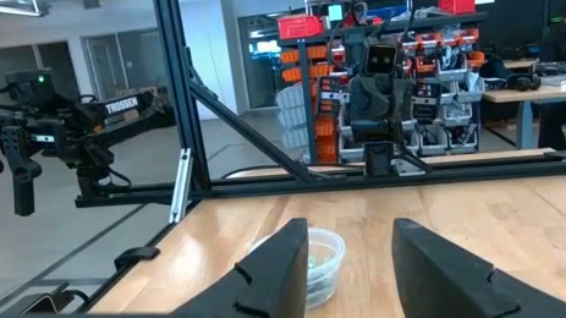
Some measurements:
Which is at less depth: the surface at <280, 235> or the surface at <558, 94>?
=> Looks like the surface at <280, 235>.
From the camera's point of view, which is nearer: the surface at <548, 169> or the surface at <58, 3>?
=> That would be the surface at <548, 169>.
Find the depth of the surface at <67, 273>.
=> Somewhere near 238 centimetres.
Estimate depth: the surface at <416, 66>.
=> About 219 centimetres from the camera.
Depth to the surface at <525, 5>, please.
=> 378 centimetres, roughly.
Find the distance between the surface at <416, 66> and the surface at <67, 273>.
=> I'd say 234 centimetres.
